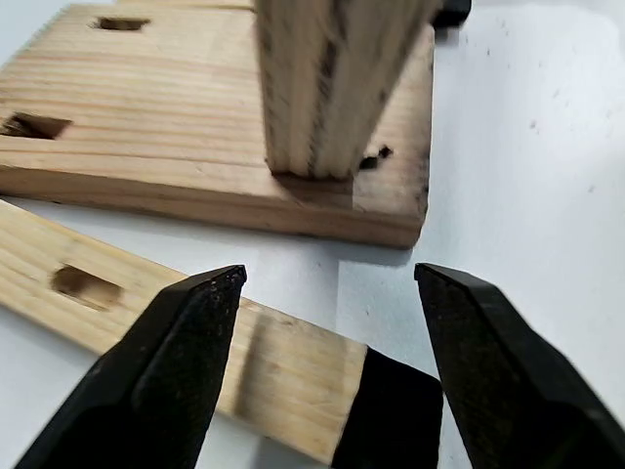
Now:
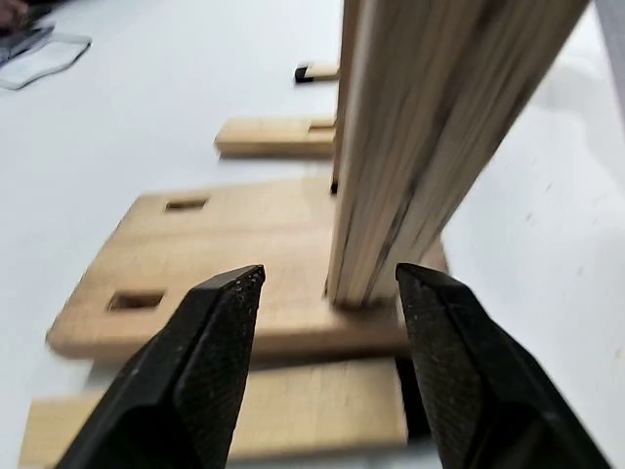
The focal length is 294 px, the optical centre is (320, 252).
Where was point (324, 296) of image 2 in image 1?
[263, 165]
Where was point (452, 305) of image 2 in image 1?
on the gripper
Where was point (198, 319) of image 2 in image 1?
on the gripper
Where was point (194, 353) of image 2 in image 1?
on the gripper
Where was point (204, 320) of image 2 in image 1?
on the gripper
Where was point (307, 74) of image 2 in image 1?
out of view
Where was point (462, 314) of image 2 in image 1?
on the gripper
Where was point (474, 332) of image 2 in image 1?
on the gripper
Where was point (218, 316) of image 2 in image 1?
on the gripper
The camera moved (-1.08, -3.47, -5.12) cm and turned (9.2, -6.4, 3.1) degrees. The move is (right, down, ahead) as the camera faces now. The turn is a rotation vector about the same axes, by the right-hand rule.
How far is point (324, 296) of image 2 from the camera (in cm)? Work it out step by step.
In image 1: (263, 165)
Lens distortion: small
Without the rotation = (263, 165) rotated by (-9.2, 6.4, -3.1) degrees = (295, 218)
Parallax in y = 218 - 296 = -78 px
Pixels from centre = 218 - 252 = -34 px
Depth = (focal length × move down - pixels from centre × move ahead) / parallax = (294 × (-3.47) - (-34) × (-5.12)) / (-78) = (-1020.18 - 174.08) / (-78) = -1194.26 / (-78) = 15.3 cm
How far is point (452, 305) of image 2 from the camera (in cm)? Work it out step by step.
In image 1: it moves with the camera, so can't triangulate
Depth ≈ 6.7 cm
